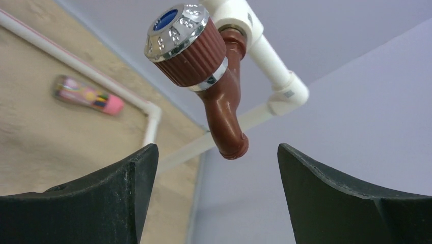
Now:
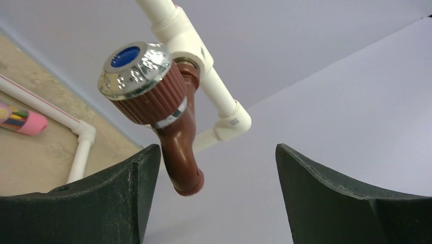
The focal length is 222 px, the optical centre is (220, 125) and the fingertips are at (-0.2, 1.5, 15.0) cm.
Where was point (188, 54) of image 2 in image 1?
[234, 20]
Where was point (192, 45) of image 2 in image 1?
[238, 11]
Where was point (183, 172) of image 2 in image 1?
[226, 135]
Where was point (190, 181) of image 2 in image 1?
[234, 144]
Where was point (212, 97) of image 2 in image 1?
[262, 67]
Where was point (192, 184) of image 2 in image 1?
[235, 147]
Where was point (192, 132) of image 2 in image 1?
[236, 96]
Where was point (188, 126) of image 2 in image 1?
[232, 90]
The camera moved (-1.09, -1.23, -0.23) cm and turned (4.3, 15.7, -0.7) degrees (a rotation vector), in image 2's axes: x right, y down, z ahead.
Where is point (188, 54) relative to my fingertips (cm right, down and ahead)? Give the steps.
Match in image 1: (234, 20)
Lens distortion: small
Corrected for the turn = (234, 20) rotated by (-4.3, -15.7, 0.7) degrees = (174, 38)
Disparity in y = 38 - 54 = -16 px
Pixels from centre = 38 - 125 = -87 px
Depth = (focal length * move down - pixels from centre * move ahead) / disparity = (222 * (-1.23) - (-87) * (-0.23)) / (-16) = (-273.06 - 20.01) / (-16) = -293.07 / (-16) = 18.3 cm
Right of the camera = (x - centre x) * depth / focal length = (188 - 220) * 18.3 / 222 = -2.6 cm
Down from the camera = (y - centre y) * depth / focal length = (54 - 125) * 18.3 / 222 = -5.9 cm
Offset = (right, down, depth) - fingertips = (-2.6, -5.9, 18.3) - (-0.2, 1.5, 15.0) = (-2.4, -7.4, 3.3) cm
Would the fingertips close on that exact spot? no
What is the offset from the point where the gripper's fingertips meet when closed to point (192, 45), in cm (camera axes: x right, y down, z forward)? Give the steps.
Match in image 1: (238, 11)
Lens distortion: small
Corrected for the turn = (238, 11) rotated by (-4.3, -15.7, 0.7) degrees = (178, 30)
Disparity in y = 30 - 45 = -15 px
Pixels from centre = 30 - 125 = -95 px
Depth = (focal length * move down - pixels from centre * move ahead) / disparity = (222 * (-1.23) - (-95) * (-0.23)) / (-15) = (-273.06 - 21.85) / (-15) = -294.91 / (-15) = 19.7 cm
Right of the camera = (x - centre x) * depth / focal length = (192 - 220) * 19.7 / 222 = -2.5 cm
Down from the camera = (y - centre y) * depth / focal length = (45 - 125) * 19.7 / 222 = -7.1 cm
Offset = (right, down, depth) - fingertips = (-2.5, -7.1, 19.7) - (-0.2, 1.5, 15.0) = (-2.3, -8.6, 4.7) cm
Would the fingertips close on that exact spot? no
